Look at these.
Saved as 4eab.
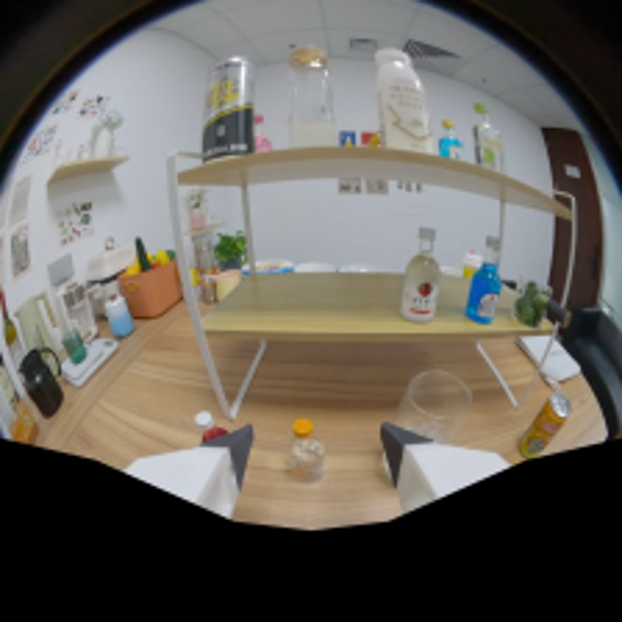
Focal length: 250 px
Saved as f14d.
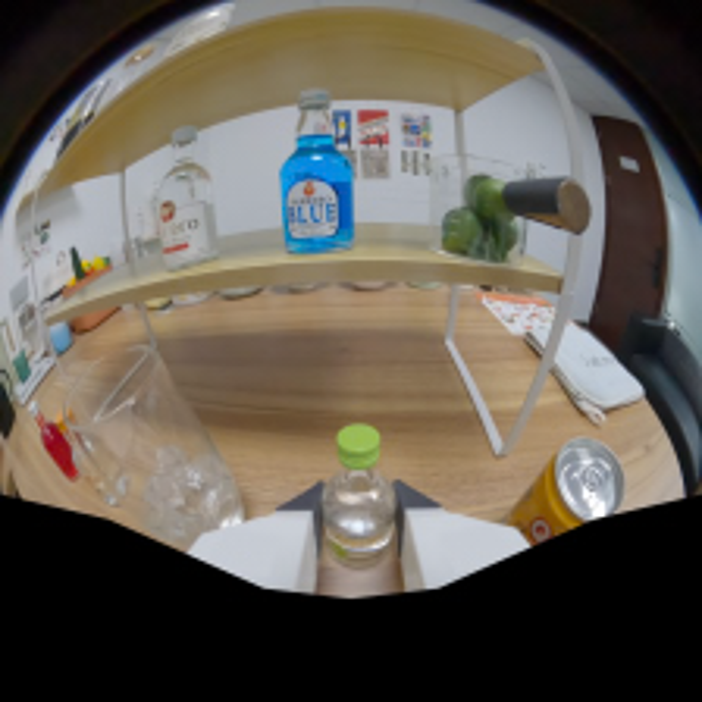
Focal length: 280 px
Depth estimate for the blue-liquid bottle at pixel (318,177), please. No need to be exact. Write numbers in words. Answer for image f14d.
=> eleven centimetres
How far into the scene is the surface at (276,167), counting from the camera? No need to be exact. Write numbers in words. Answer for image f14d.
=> one hundred fifty-two centimetres
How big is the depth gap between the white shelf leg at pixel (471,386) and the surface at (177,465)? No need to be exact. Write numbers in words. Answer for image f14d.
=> nineteen centimetres
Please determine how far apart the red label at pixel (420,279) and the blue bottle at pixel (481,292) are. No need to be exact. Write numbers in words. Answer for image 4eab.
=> eight centimetres
